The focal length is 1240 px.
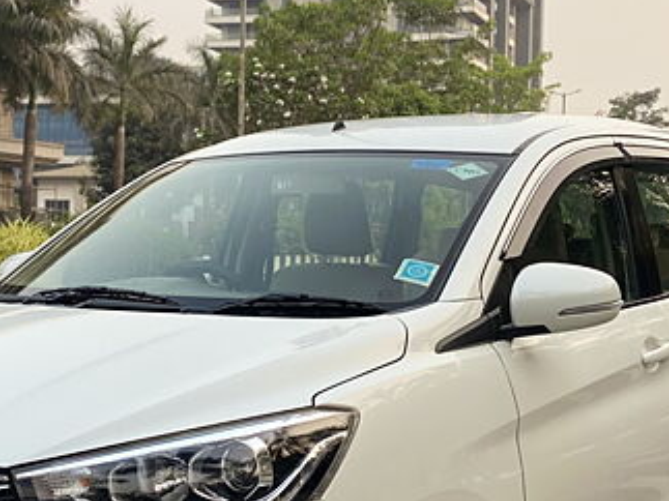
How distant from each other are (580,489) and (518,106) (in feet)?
127

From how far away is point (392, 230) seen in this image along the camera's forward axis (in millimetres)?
3227

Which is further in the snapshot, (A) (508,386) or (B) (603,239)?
(B) (603,239)

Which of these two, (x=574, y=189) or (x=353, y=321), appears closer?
(x=353, y=321)

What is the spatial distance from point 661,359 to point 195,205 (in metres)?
1.42

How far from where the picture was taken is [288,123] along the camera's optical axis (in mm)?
34387

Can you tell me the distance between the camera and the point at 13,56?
38605mm

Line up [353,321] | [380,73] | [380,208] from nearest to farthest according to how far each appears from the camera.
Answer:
[353,321] → [380,208] → [380,73]

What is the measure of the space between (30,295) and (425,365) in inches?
50.0

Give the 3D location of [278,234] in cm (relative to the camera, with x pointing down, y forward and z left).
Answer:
(-4, 336, 15)

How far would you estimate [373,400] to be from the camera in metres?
2.46

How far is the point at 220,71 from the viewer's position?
4362 cm

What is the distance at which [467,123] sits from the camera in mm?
3803

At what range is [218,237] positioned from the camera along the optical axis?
11.5ft

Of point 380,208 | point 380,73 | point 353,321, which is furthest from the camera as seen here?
point 380,73

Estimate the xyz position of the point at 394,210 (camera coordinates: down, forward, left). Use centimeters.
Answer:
(-11, 330, -16)

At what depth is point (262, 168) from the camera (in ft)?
12.2

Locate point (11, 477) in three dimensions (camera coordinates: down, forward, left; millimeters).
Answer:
(403, 2174, 574)

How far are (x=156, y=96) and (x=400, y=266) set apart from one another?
4824cm

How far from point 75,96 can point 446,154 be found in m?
40.4

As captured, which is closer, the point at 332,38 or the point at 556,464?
the point at 556,464

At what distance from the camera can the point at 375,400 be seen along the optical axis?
247 cm

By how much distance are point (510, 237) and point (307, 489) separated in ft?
3.56
